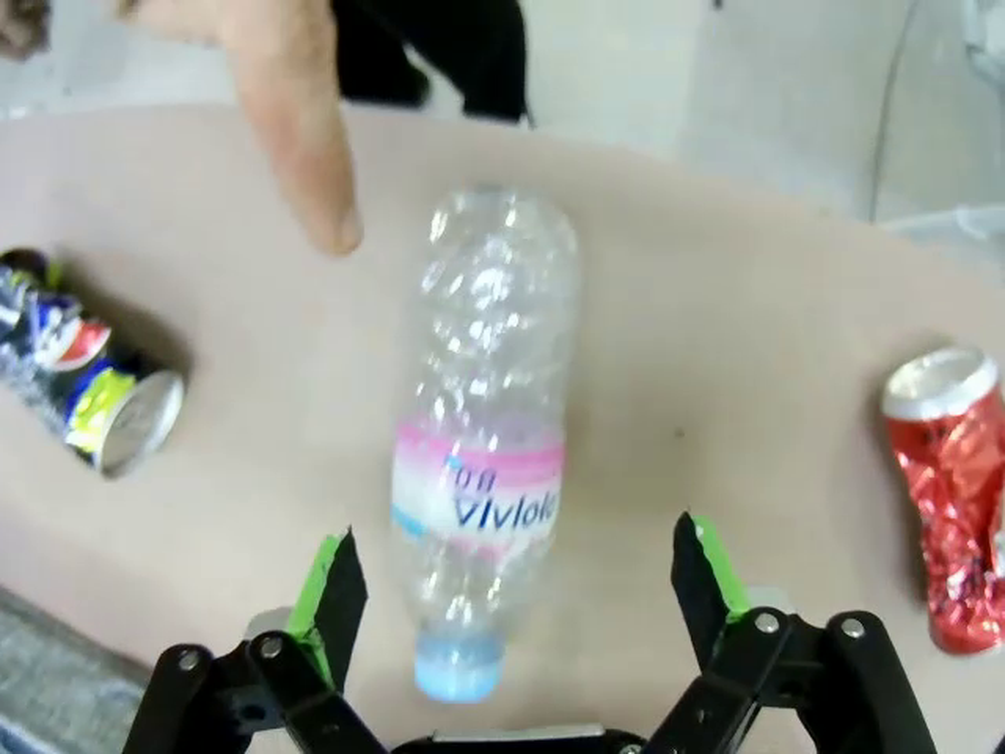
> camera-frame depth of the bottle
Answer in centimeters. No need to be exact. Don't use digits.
Sixteen centimetres
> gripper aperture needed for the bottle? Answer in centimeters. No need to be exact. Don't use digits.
Five centimetres
